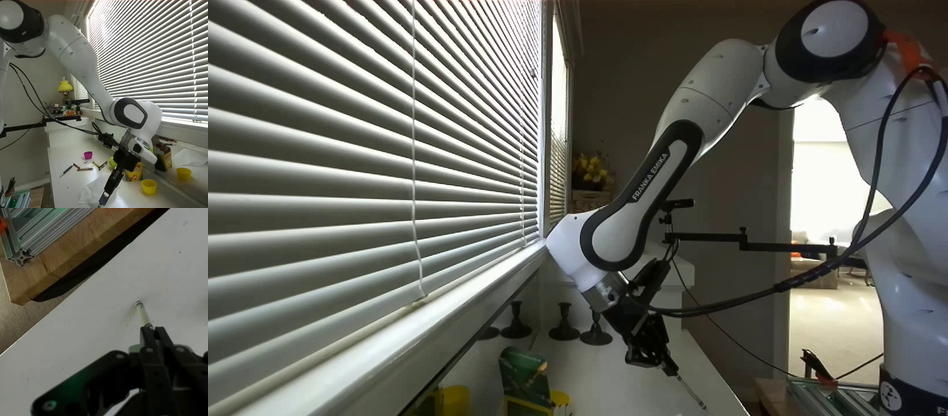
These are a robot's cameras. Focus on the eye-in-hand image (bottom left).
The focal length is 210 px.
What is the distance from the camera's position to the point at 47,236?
1.280 ft

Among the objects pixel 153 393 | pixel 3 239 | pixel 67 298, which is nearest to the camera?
pixel 153 393

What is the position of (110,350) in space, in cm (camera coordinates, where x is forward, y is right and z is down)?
(25.9, 0.8, 4.7)

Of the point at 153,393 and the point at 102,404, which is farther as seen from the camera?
the point at 102,404

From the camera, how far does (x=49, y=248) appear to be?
409mm

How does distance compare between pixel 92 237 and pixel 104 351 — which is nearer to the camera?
pixel 104 351

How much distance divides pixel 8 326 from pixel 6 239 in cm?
142.6

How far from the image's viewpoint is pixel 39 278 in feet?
1.33

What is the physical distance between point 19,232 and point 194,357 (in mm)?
387

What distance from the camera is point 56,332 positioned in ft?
0.99

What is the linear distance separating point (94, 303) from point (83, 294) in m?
0.03

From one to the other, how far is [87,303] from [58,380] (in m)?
0.11

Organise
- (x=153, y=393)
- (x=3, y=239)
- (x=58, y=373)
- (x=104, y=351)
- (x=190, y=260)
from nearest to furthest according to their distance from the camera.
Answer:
(x=153, y=393) < (x=190, y=260) < (x=104, y=351) < (x=58, y=373) < (x=3, y=239)

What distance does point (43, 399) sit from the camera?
0.09 meters

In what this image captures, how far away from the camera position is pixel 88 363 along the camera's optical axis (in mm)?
268

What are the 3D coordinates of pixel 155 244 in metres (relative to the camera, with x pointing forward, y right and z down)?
(0.262, 0.064, -0.085)

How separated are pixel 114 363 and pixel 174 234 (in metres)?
0.20

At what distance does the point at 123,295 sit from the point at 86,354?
8.9cm

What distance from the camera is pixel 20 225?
0.40 m

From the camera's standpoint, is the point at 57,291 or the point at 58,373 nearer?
the point at 58,373

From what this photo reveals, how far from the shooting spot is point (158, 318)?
239 mm

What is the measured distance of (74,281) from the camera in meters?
0.46

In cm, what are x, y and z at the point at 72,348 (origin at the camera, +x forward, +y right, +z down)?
(28.4, -4.2, 4.9)
